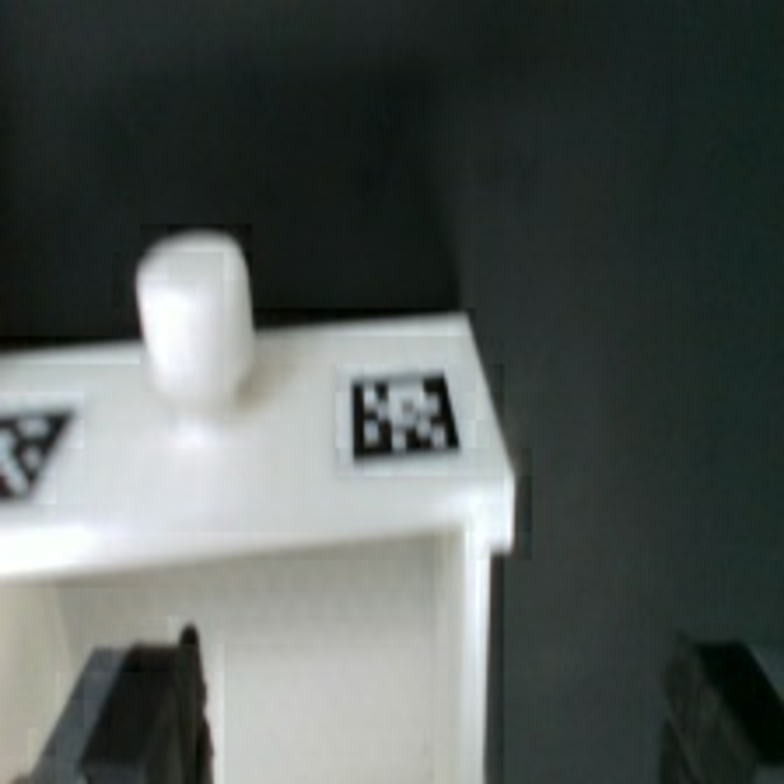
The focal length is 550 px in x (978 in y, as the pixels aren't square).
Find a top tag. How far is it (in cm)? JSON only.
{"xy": [411, 414], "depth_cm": 10.5}
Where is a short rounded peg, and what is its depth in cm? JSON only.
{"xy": [194, 316], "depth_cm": 9.2}
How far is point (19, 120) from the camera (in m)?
0.113
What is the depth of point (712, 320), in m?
0.137
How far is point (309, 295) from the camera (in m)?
0.128
